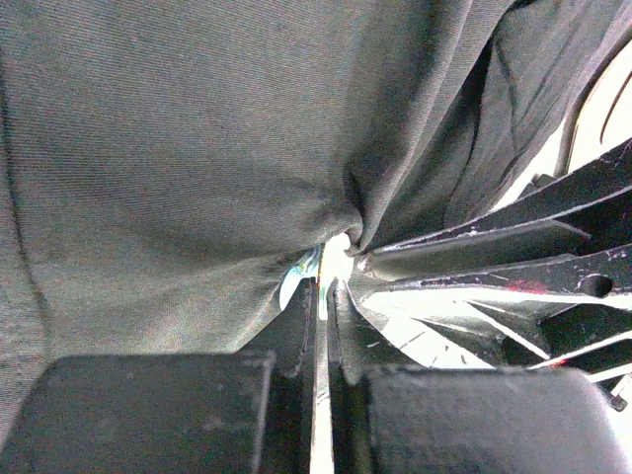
In the depth comparison of the point at (x=578, y=164) and the fabric near (x=198, y=148), the closer one is the fabric near (x=198, y=148).
The depth at the point at (x=446, y=221) is 7.5 inches.
The difference in camera distance, the point at (x=197, y=181) minus the point at (x=73, y=76), is 1.2 inches.
The distance from the camera to the point at (x=454, y=47) is 5.0 inches.
Measured from the camera, the point at (x=132, y=183) is 3.8 inches away.
The distance from the camera to the point at (x=65, y=17) is 2.8 inches.
